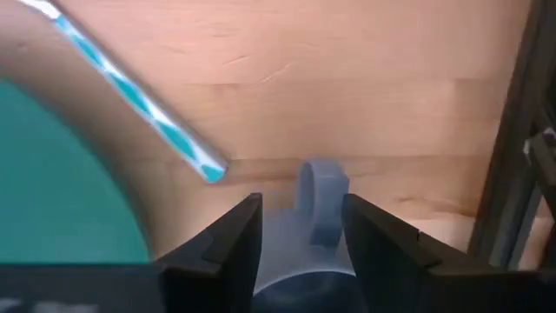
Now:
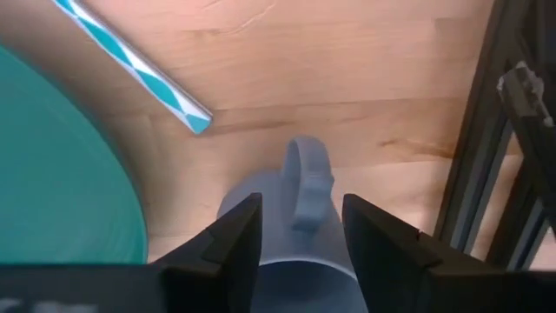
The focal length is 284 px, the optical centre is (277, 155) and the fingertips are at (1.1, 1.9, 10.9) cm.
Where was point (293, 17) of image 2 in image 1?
[312, 74]
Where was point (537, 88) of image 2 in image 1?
out of view
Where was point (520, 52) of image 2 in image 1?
[547, 117]
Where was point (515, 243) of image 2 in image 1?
out of view
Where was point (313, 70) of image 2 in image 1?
[331, 125]
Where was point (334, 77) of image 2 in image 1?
[352, 132]
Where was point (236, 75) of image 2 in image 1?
[253, 127]
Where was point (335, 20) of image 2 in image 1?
[354, 78]
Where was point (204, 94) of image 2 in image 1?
[220, 144]
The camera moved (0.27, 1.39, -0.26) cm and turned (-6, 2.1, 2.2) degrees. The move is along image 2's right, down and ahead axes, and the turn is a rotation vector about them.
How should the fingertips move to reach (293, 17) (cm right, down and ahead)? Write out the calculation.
In image 1: (312, 74)
Lens distortion: small
Without the rotation = (312, 74) rotated by (6, -2.1, -2.2) degrees = (299, 40)
Parallax in y = 40 - 17 = 23 px
Pixels from centre = 40 - 155 = -115 px
Depth = (focal length * move down - pixels from centre * move ahead) / parallax = (284 * 1.39 - (-115) * (-0.26)) / 23 = (394.76 - 29.9) / 23 = 364.86 / 23 = 15.9 cm
Right of the camera = (x - centre x) * depth / focal length = (293 - 277) * 15.9 / 284 = 0.9 cm
Down from the camera = (y - centre y) * depth / focal length = (17 - 155) * 15.9 / 284 = -7.7 cm
From the fingertips = (right, down, depth) - fingertips = (0.9, -7.7, 15.9) - (1.1, 1.9, 10.9) = (-0.2, -9.6, 5.0) cm
Would the fingertips close on that exact spot? no
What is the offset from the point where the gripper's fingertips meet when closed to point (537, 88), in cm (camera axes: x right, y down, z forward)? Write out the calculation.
In image 1: out of view, so can't triangulate
Estimated depth: about 13.7 cm
Right of the camera: about 12.7 cm
Down from the camera: about -3.3 cm
From the fingertips = (right, down, depth) - fingertips = (12.7, -3.3, 13.7) - (1.1, 1.9, 10.9) = (11.6, -5.2, 2.8) cm
Would the fingertips close on that exact spot? no
